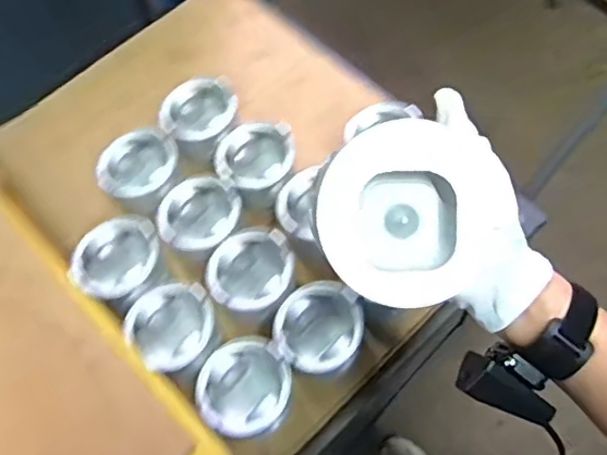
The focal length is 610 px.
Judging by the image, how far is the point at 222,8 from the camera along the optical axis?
3.310 feet

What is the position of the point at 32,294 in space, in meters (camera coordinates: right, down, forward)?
(-0.317, 0.079, 0.733)

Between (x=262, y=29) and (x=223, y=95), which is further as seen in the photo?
(x=262, y=29)

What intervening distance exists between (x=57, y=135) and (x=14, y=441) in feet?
1.56

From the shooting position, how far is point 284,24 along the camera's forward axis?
100.9cm

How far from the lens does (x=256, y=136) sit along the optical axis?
85.2 centimetres

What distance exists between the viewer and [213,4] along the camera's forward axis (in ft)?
3.31

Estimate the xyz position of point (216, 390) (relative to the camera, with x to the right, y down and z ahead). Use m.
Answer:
(-0.102, 0.192, 0.724)

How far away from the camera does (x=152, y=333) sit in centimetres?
76.0

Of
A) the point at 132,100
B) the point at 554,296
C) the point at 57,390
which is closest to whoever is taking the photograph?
the point at 554,296

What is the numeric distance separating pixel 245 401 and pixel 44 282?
0.905 feet

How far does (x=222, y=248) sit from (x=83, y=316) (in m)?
0.18

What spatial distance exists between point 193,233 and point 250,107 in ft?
1.12

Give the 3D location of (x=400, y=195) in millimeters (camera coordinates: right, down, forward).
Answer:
(56, -19, 352)

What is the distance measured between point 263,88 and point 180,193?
0.31 m

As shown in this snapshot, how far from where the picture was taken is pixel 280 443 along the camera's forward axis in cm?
72.7

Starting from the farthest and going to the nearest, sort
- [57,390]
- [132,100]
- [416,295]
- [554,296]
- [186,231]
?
1. [132,100]
2. [186,231]
3. [57,390]
4. [554,296]
5. [416,295]

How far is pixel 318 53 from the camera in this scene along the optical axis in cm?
101.3

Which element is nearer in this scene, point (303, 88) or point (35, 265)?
point (35, 265)

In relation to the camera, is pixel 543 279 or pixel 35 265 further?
pixel 35 265

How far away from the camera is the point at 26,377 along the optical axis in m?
0.70

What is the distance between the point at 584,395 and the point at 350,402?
41.2cm

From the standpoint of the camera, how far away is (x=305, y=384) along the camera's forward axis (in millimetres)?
749
